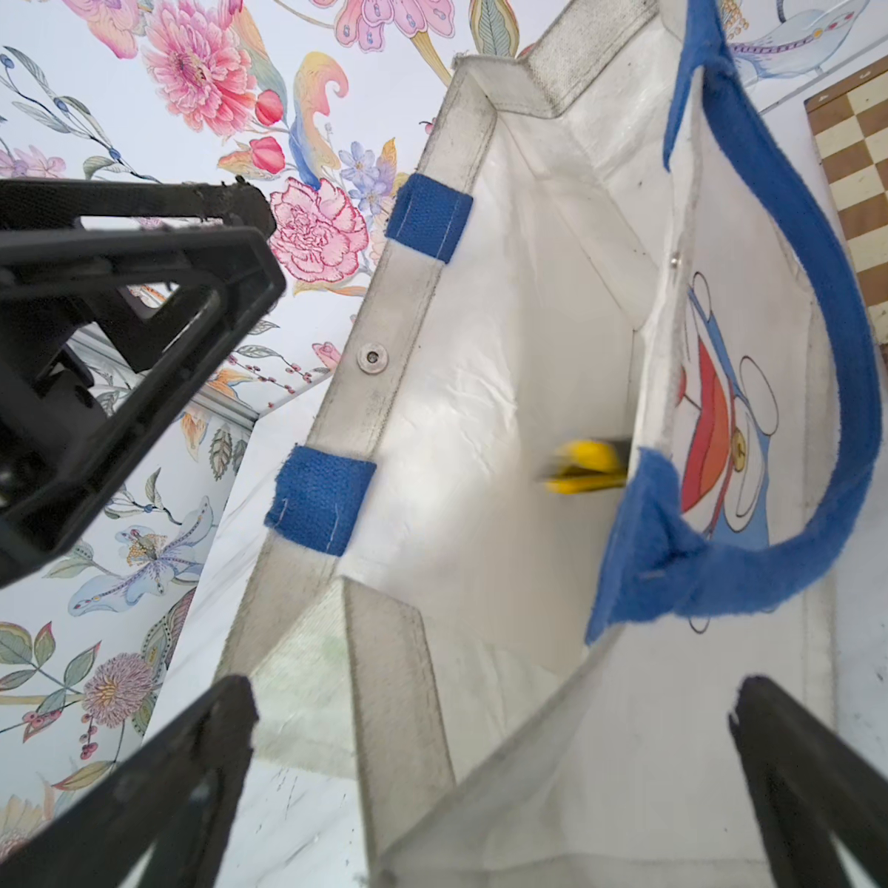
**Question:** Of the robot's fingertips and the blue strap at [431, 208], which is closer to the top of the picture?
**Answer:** the blue strap at [431, 208]

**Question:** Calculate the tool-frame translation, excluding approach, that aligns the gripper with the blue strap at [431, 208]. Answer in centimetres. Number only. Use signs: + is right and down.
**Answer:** -3.4, -6.7

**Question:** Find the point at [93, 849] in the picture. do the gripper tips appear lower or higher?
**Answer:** higher

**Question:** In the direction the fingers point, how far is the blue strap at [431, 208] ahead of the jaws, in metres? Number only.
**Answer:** 0.219

